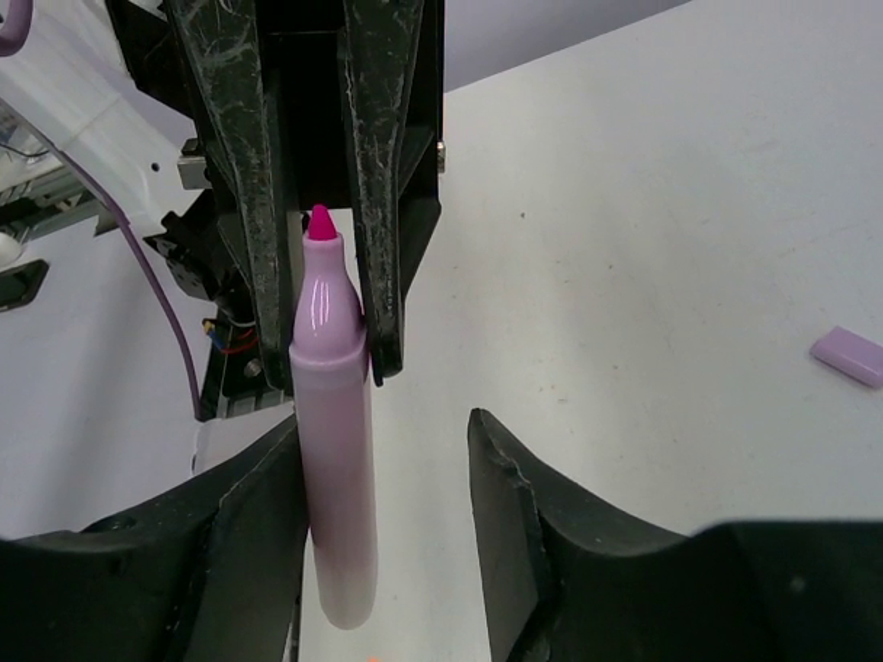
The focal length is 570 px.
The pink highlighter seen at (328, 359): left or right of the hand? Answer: left
